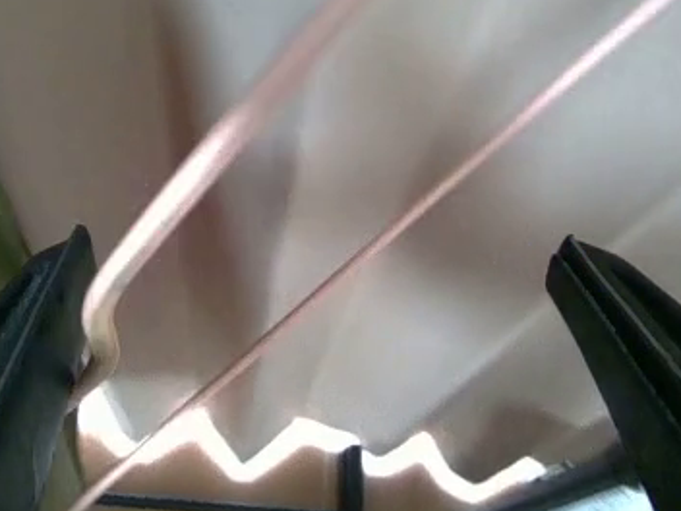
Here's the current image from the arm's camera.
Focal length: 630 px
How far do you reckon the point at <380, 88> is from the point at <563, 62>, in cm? approximately 11.5 cm
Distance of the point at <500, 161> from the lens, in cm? approximately 49.3 cm
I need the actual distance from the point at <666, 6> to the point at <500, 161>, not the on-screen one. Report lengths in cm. approximately 14.6 cm
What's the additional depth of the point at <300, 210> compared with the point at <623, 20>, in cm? approximately 14.3 cm
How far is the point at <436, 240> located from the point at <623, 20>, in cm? approximately 24.1 cm
